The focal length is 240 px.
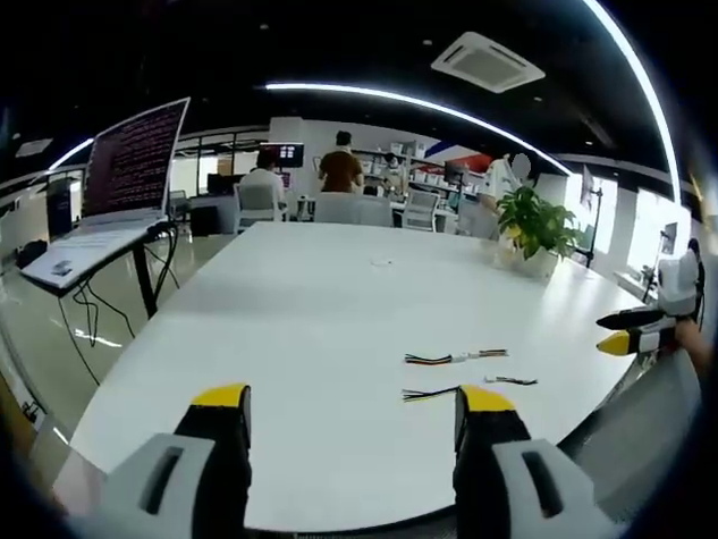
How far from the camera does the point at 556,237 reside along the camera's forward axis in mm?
642

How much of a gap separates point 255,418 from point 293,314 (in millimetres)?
205

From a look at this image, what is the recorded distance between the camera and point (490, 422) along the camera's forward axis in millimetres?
65

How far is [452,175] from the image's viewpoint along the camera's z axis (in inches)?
154.43

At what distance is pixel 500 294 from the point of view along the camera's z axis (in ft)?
1.82

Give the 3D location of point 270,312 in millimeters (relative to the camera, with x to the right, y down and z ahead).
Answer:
(-147, 71, 375)

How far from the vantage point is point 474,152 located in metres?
5.36

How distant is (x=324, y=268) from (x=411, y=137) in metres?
5.98

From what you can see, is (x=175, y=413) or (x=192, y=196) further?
(x=192, y=196)

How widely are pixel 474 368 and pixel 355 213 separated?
1.21 meters

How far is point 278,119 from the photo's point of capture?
4.72m

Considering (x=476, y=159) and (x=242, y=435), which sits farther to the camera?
(x=476, y=159)

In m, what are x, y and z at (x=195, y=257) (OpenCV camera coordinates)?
(-2.223, -0.191, 2.727)

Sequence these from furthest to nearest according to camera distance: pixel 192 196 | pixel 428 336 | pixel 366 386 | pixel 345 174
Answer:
pixel 192 196, pixel 345 174, pixel 428 336, pixel 366 386

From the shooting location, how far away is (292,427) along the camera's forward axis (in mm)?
186

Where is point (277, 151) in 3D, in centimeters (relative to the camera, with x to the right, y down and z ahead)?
(-114.6, -167.7, 297.0)

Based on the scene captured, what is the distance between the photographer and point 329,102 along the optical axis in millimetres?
4308

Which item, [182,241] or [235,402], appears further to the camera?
[182,241]

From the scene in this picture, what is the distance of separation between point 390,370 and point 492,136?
20.091 feet

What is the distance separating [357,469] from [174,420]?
187 mm

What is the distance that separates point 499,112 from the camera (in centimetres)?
314.4

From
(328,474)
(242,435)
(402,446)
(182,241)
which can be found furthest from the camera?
(182,241)

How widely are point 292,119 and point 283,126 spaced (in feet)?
0.89
